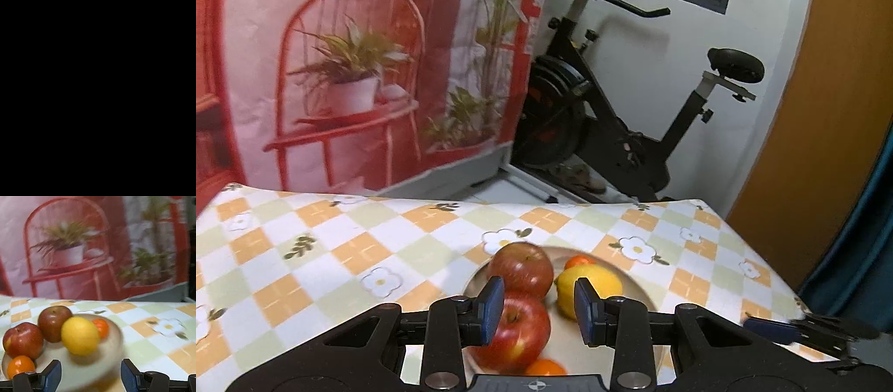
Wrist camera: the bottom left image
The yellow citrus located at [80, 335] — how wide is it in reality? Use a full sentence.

The breadth of the yellow citrus located at [80, 335] is about 5.7 centimeters.

